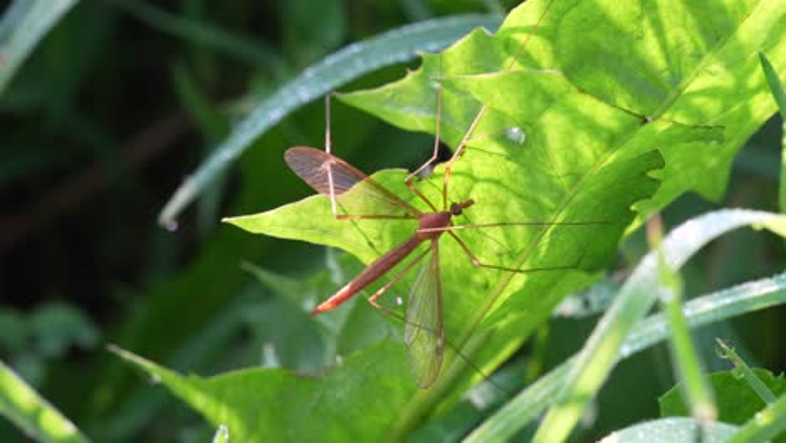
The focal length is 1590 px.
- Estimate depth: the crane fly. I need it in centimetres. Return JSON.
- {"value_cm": 18.2}
